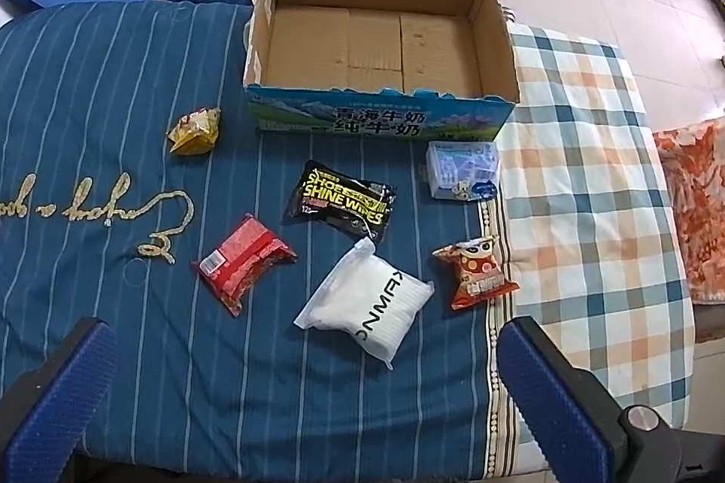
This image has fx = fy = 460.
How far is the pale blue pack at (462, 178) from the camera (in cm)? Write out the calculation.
Physical size ≈ 7.3 cm
Endpoints: (462, 142), (462, 201)
Apparent size = 201 − 142 = 59 px
Depth = focal length × physical size / apparent size = 460 × 7.3 / 59 = 56.9 cm
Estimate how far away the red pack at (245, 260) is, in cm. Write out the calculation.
Physical size ≈ 9.5 cm
Endpoints: (212, 292), (274, 233)
Apparent size = √((274 − 212)² + (292 − 233)²) = 86 px
Depth = focal length × physical size / apparent size = 460 × 9.5 / 86 = 50.8 cm
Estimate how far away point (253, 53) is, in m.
0.54
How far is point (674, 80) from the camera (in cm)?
148.2
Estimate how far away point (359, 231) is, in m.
0.52
